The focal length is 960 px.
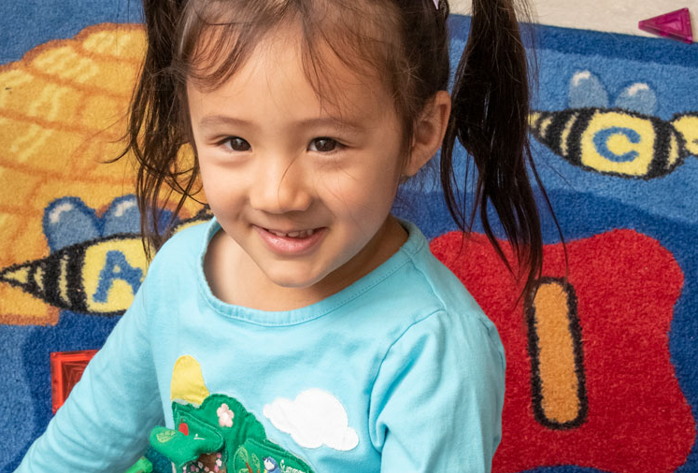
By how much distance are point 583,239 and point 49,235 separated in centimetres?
69

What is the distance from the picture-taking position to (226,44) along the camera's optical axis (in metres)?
0.60

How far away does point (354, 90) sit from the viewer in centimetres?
60

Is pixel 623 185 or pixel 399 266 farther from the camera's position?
pixel 623 185

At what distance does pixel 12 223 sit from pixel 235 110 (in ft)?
2.40

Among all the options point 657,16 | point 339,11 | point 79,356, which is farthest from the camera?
point 657,16

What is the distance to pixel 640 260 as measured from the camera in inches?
48.4

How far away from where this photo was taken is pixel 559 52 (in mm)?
1467

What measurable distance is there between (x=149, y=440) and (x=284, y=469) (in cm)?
18

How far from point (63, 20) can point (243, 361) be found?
2.94 ft

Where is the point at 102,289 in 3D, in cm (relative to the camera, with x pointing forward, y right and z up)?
(118, -30, -7)

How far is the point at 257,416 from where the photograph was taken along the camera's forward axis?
29.3 inches

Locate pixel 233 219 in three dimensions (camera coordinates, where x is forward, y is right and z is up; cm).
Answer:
(65, -8, 1)

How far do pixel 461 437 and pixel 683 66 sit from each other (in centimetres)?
100

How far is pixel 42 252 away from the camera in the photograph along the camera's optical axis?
1.21 meters

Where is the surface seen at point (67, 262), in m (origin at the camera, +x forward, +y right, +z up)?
(1.20, -0.35, -0.03)

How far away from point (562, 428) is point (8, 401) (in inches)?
24.7

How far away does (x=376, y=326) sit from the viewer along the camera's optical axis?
2.24 ft

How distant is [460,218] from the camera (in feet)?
4.04

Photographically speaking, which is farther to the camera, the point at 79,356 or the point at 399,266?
the point at 79,356

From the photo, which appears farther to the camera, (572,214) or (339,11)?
(572,214)

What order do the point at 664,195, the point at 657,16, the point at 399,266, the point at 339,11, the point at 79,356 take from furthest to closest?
the point at 657,16
the point at 664,195
the point at 79,356
the point at 399,266
the point at 339,11

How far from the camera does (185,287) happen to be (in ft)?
2.58
